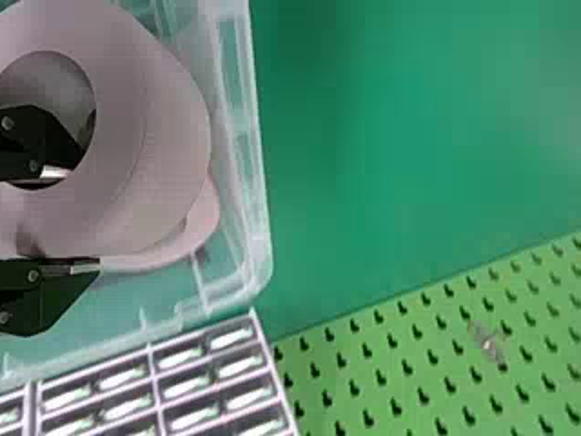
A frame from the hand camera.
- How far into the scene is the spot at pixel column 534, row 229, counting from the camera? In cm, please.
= 77.1
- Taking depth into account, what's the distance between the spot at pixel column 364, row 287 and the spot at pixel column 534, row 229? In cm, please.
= 35.4
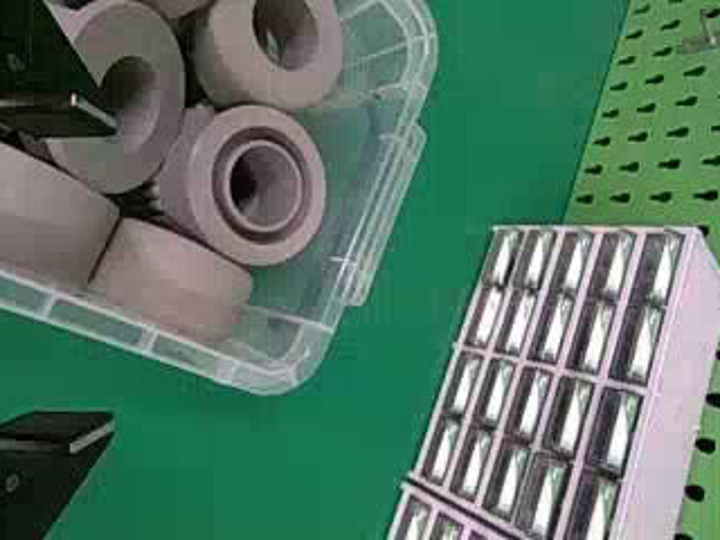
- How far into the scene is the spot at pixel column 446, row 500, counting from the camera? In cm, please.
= 52.8
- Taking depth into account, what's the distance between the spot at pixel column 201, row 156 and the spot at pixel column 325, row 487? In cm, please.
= 36.4
